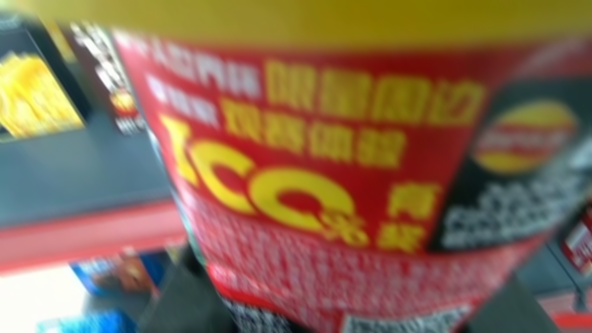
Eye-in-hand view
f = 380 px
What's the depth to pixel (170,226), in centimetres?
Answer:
30.2 cm.
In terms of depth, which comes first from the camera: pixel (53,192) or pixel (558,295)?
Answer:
Pixel (53,192).
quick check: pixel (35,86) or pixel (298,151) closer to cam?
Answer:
Pixel (298,151).
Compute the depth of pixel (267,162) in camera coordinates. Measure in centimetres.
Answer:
4.0 cm.
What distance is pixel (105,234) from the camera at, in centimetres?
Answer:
30.0 cm.
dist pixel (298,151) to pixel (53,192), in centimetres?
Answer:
35.0 cm.
